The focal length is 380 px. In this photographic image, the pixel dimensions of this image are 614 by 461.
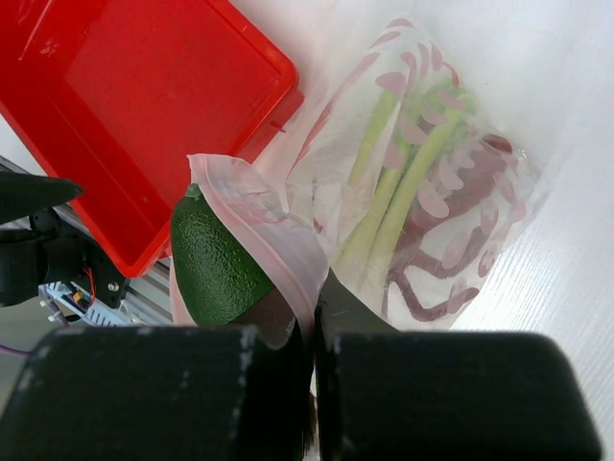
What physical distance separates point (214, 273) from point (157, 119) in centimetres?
42.2

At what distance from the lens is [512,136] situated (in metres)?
0.365

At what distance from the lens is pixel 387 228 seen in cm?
39.6

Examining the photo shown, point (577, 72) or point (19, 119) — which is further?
point (19, 119)

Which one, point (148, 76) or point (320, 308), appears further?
point (148, 76)

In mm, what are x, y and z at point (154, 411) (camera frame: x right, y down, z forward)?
(-14, 18, 36)

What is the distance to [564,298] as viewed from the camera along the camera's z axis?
1.141ft

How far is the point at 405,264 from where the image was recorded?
395mm

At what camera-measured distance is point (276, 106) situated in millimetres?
359

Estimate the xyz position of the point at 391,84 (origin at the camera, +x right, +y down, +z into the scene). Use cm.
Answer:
(9.6, -14.9, 40.3)

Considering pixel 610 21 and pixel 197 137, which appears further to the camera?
pixel 197 137

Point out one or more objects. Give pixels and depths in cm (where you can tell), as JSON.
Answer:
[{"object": "red lobster", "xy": [468, 192], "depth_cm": 38.1}, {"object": "pink zipper strip", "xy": [259, 221]}, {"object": "leek", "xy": [403, 173], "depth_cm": 39.8}]

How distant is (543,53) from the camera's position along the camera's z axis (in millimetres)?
357

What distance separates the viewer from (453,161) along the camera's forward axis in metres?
0.389

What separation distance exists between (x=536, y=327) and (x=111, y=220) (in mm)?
492

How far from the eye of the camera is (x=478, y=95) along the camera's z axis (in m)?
0.376

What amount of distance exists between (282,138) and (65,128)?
327 millimetres

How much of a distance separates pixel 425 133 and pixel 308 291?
0.338 metres
